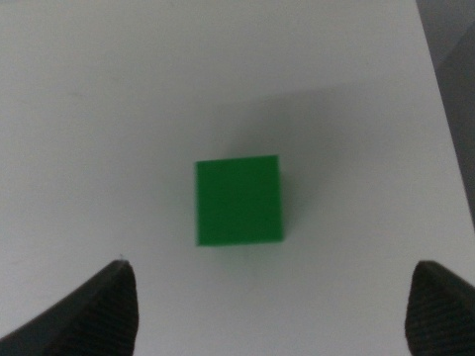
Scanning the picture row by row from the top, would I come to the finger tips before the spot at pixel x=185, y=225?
No
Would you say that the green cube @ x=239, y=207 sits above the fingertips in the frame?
Yes
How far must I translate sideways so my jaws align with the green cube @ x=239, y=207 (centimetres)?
Left 1.2 centimetres
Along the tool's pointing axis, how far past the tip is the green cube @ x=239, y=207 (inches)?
5.4 inches
